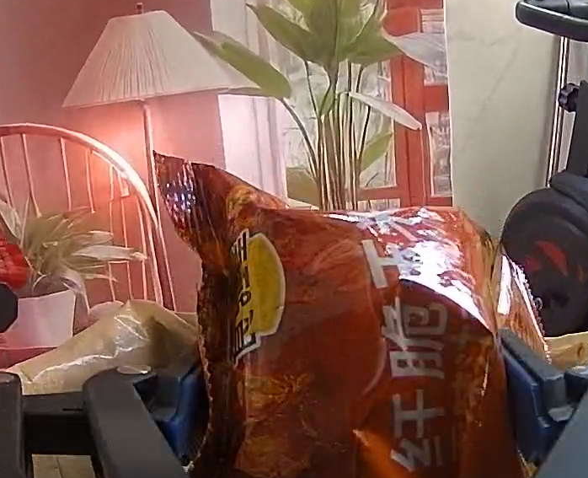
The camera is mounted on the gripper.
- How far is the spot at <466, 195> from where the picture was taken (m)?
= 1.421
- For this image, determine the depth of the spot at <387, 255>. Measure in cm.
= 11.3
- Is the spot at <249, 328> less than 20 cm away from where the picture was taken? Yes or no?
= yes
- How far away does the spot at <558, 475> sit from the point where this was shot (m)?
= 0.063
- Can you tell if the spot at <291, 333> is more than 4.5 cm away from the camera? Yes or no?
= yes
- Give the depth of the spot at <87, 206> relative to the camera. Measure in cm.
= 86.7
